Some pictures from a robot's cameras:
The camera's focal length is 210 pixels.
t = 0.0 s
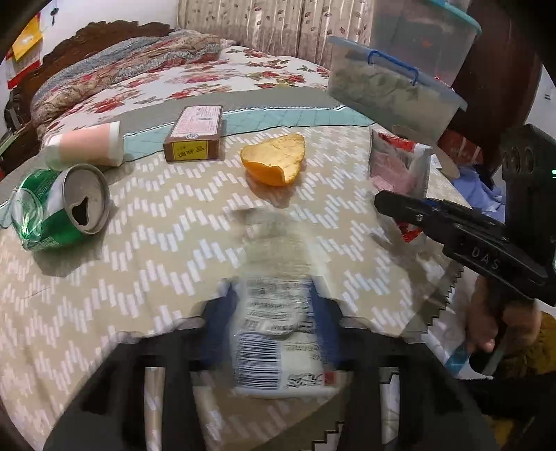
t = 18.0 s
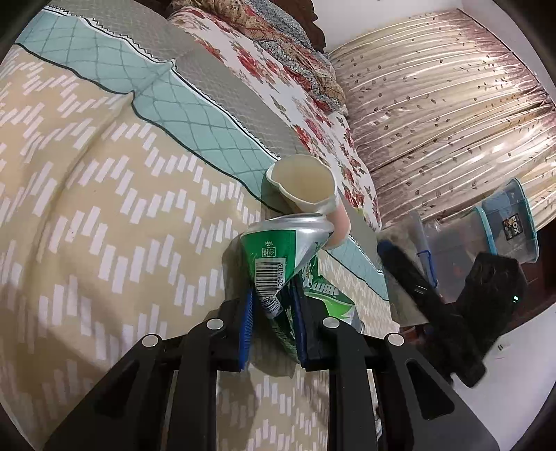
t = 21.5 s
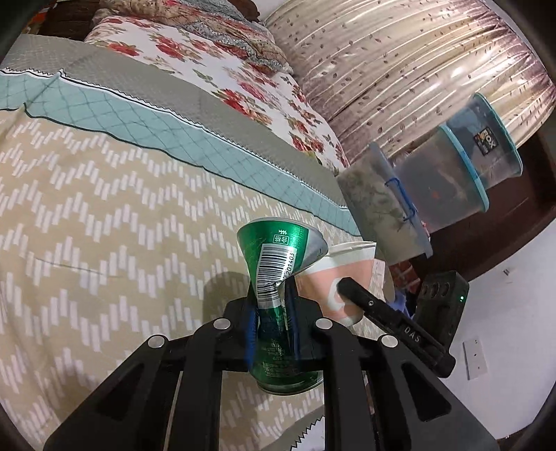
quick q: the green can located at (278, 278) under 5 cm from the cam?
No
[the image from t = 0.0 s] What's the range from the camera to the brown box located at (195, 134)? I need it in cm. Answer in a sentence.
That's 19.7 cm.
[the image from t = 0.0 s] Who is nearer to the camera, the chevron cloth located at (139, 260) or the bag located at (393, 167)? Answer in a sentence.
The nearer one is the chevron cloth.
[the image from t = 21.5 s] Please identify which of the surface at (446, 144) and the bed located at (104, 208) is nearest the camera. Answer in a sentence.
The nearer one is the bed located at (104, 208).
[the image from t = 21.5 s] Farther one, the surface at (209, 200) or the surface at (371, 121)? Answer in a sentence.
The surface at (371, 121) is the more distant one.
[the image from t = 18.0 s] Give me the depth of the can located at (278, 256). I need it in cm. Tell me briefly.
10.6 cm or so.
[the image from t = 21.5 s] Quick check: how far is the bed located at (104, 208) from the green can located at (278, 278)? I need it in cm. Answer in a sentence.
That's roughly 13.3 cm.
